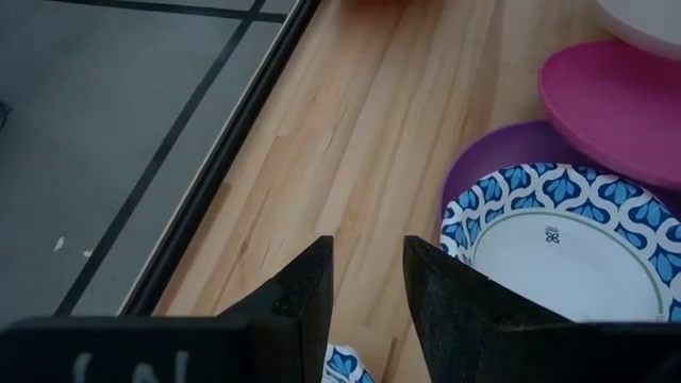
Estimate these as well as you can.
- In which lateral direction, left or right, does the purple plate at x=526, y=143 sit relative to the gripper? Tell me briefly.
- I'm going with right.
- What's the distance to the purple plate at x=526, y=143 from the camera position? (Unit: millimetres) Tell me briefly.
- It's roughly 332mm from the lens.
